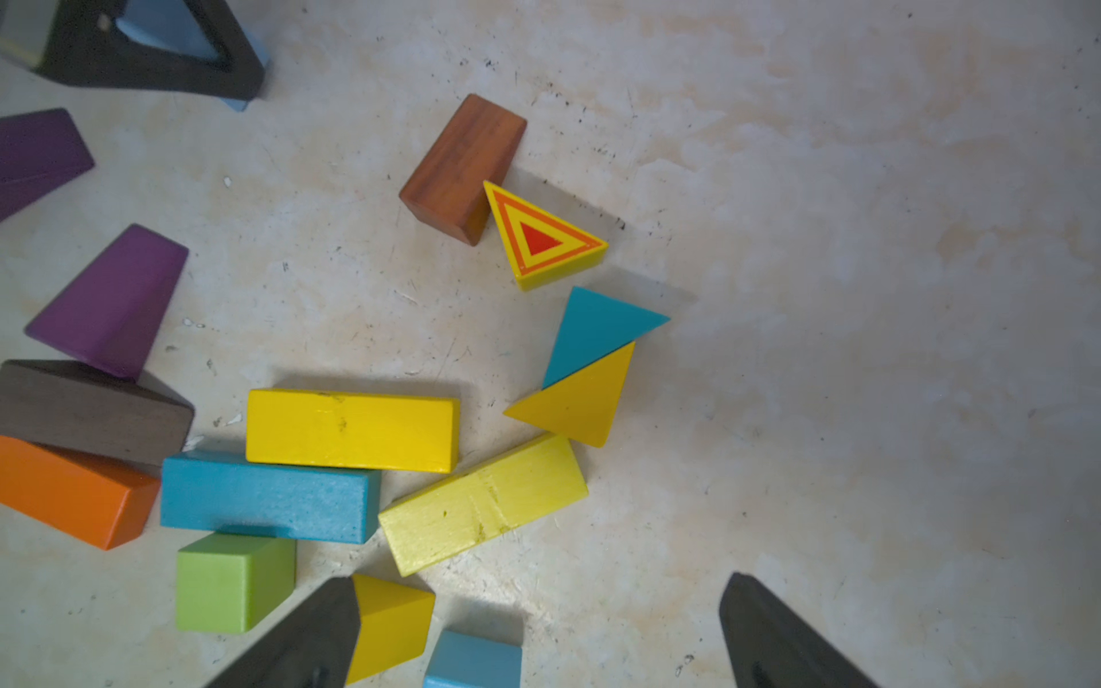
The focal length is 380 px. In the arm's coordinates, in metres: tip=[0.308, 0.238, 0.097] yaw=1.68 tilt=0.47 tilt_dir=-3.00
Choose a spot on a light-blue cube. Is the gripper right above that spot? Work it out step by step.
Light-blue cube: pixel (223, 493)
Spot straight below the gripper: (547, 493)
Offset right in the image ≈ -0.142 m
Offset up in the image ≈ -0.003 m
Image right, in the arm's axes = (cos(yaw), sin(yaw)) = (cos(1.68), sin(1.68)) = (-0.109, 0.994)
Image up, in the arm's axes = (-sin(yaw), cos(yaw)) = (-0.994, -0.109)
Move = offset right * image right + offset up * image up = -0.142 * (-0.109, 0.994) + (-0.003) * (-0.994, -0.109) = (0.018, -0.141) m
New position = tip + move = (0.308, 0.238) + (0.018, -0.141) = (0.326, 0.097) m
Distance to move = sqrt(0.018^2 + (-0.141)^2) = 0.142 m
Lined up (within 0.02 m)? 0.142 >= 0.02, so no
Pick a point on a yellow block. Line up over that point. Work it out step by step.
Yellow block: pixel (522, 485)
Spot straight below the gripper: (547, 493)
Offset right in the image ≈ -0.011 m
Offset up in the image ≈ 0.003 m
Image right, in the arm's axes = (cos(yaw), sin(yaw)) = (cos(1.68), sin(1.68)) = (-0.109, 0.994)
Image up, in the arm's axes = (-sin(yaw), cos(yaw)) = (-0.994, -0.109)
Move = offset right * image right + offset up * image up = -0.011 * (-0.109, 0.994) + 0.003 * (-0.994, -0.109) = (-0.002, -0.011) m
New position = tip + move = (0.308, 0.238) + (-0.002, -0.011) = (0.306, 0.227) m
Distance to move = sqrt((-0.002)^2 + (-0.011)^2) = 0.011 m
Lined up to begin with (within 0.02 m)? 0.011 < 0.02, so yes
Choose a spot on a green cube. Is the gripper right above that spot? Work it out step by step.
Green cube: pixel (235, 571)
Spot straight below the gripper: (547, 493)
Offset right in the image ≈ -0.124 m
Offset up in the image ≈ -0.027 m
Image right, in the arm's axes = (cos(yaw), sin(yaw)) = (cos(1.68), sin(1.68)) = (-0.109, 0.994)
Image up, in the arm's axes = (-sin(yaw), cos(yaw)) = (-0.994, -0.109)
Move = offset right * image right + offset up * image up = -0.124 * (-0.109, 0.994) + (-0.027) * (-0.994, -0.109) = (0.040, -0.120) m
New position = tip + move = (0.308, 0.238) + (0.040, -0.120) = (0.348, 0.118) m
Distance to move = sqrt(0.040^2 + (-0.120)^2) = 0.126 m
Lined up (within 0.02 m)? 0.126 >= 0.02, so no
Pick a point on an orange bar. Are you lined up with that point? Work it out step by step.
Orange bar: pixel (89, 500)
Spot straight below the gripper: (547, 493)
Offset right in the image ≈ -0.201 m
Offset up in the image ≈ -0.005 m
Image right, in the arm's axes = (cos(yaw), sin(yaw)) = (cos(1.68), sin(1.68)) = (-0.109, 0.994)
Image up, in the arm's axes = (-sin(yaw), cos(yaw)) = (-0.994, -0.109)
Move = offset right * image right + offset up * image up = -0.201 * (-0.109, 0.994) + (-0.005) * (-0.994, -0.109) = (0.027, -0.199) m
New position = tip + move = (0.308, 0.238) + (0.027, -0.199) = (0.335, 0.039) m
Distance to move = sqrt(0.027^2 + (-0.199)^2) = 0.201 m
Lined up (within 0.02 m)? 0.201 >= 0.02, so no
